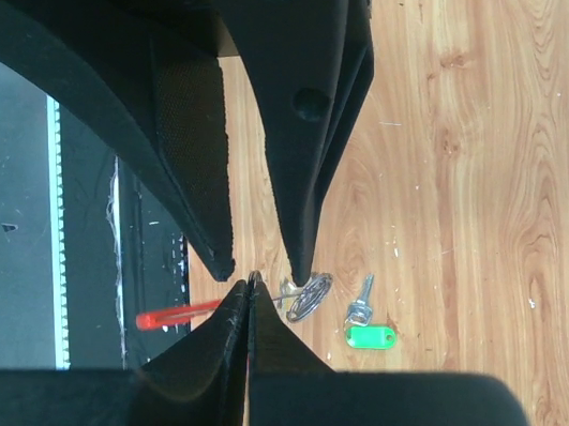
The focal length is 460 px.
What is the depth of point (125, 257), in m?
0.457
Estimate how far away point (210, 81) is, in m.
0.149
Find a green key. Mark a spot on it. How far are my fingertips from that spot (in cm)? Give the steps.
Where the fingertips would meet: at (250, 288), depth ≈ 14.9 cm
Green key: at (369, 337), depth ≈ 46.4 cm
Forward = object depth − fingertip depth = 46.4 − 14.9 = 31.5 cm
Right of the fingertips ≈ 10.7 cm
Down from the fingertips ≈ 9.2 cm
Straight-line distance = √(forward² + right² + down²) = √(31.5² + 10.7² + 9.2²) = 34.5 cm
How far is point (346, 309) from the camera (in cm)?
46.8
